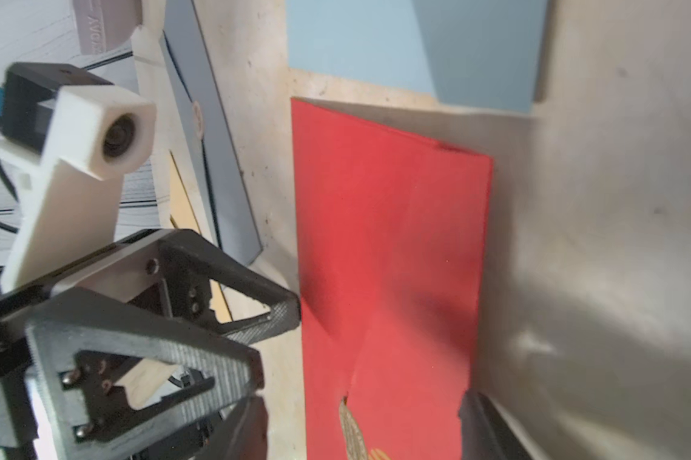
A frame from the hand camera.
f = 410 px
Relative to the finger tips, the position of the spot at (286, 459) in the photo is lower.
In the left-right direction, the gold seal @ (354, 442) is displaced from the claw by 4 mm left.
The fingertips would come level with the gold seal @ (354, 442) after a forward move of 34 mm.
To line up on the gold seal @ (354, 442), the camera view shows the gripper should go down.
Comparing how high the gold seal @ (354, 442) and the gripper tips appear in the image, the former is lower.
